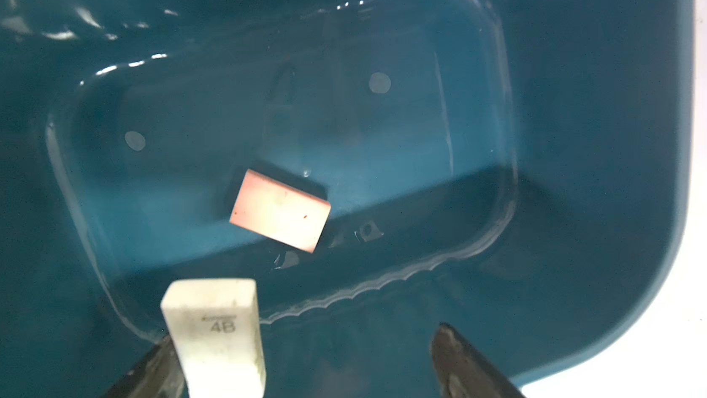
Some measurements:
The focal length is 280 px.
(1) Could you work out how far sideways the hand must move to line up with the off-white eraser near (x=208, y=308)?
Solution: 2.6 cm left
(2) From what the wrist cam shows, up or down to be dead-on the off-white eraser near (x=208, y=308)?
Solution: up
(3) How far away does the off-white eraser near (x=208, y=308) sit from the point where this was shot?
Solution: approximately 7.0 cm
